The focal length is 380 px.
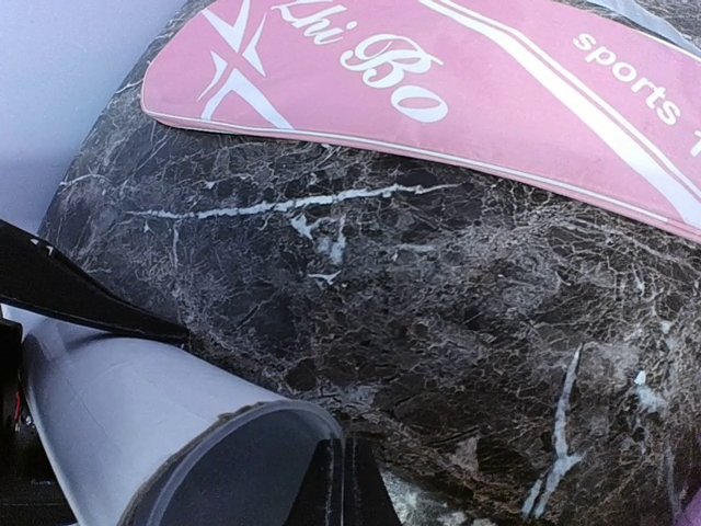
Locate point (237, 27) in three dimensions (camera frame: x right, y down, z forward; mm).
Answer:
(-110, -251, 336)

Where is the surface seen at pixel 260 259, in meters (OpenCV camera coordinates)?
(-0.046, -0.003, 0.213)

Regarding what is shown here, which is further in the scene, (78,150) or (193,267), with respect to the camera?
(78,150)

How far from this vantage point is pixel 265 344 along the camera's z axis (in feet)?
0.626

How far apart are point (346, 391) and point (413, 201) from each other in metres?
0.098

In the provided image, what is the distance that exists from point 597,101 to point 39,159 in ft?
2.108

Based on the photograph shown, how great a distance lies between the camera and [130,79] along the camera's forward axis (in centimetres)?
45.4

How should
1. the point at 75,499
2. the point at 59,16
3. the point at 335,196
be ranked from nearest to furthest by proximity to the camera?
the point at 75,499 < the point at 335,196 < the point at 59,16

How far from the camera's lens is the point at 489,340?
14.6cm

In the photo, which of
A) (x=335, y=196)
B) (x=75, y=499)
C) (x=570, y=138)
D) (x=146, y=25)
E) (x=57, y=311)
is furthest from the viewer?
(x=146, y=25)

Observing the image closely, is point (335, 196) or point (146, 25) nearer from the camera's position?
point (335, 196)

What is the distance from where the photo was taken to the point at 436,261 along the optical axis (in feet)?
0.553

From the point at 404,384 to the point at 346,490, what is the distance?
88 mm

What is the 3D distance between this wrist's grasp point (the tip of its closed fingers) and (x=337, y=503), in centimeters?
2.8

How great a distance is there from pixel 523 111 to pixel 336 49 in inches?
5.96

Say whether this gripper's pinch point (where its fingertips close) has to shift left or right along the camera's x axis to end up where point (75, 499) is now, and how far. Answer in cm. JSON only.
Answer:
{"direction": "left", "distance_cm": 6.8}

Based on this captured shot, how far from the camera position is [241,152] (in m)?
0.257

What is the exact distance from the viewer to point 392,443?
0.147 meters

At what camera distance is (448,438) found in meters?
0.138

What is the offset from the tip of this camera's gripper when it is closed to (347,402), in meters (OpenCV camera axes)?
(0.003, 0.010, 0.068)

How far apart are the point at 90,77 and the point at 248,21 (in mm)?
323

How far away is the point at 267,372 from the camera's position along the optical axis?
18.4 cm

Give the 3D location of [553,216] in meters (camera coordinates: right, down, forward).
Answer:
(0.097, -0.022, 0.152)

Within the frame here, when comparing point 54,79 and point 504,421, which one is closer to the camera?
point 504,421

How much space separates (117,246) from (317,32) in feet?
0.819

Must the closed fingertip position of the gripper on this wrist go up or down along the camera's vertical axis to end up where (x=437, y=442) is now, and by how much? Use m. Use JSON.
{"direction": "down", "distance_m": 0.021}

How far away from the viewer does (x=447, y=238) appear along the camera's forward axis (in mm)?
170
